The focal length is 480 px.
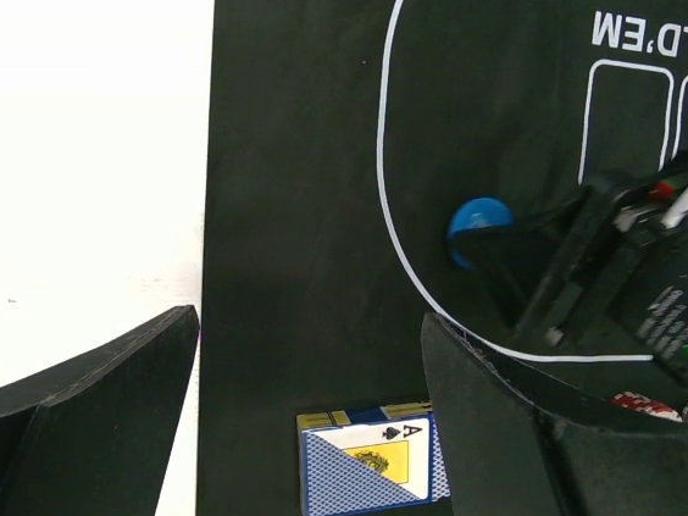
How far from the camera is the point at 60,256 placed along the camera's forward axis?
276 mm

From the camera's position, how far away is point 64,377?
0.288 feet

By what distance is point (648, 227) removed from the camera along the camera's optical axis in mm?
206

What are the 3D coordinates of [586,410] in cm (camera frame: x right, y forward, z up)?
(3.9, 7.8, -2.4)

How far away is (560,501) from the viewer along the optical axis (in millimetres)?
62

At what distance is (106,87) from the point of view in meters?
0.273

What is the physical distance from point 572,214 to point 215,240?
200mm

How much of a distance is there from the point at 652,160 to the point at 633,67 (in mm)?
69

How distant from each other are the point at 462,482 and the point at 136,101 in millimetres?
268

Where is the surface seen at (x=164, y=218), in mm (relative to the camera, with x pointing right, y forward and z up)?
(-110, 288, 24)

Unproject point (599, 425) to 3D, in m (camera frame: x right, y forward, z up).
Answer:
(0.036, 0.067, -0.023)

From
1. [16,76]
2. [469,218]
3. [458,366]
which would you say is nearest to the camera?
[458,366]

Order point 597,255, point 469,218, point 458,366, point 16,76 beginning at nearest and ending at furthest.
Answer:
point 458,366, point 597,255, point 16,76, point 469,218

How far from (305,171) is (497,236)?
0.405ft

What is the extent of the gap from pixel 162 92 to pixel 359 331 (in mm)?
194

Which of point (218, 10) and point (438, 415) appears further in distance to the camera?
point (218, 10)

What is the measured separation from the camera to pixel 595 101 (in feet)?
1.147

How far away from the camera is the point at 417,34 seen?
31.3cm

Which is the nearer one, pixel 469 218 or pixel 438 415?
pixel 438 415

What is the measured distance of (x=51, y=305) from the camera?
10.93 inches

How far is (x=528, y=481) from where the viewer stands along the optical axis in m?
0.072

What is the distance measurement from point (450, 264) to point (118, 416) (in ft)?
0.889

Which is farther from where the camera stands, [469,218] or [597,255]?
[469,218]
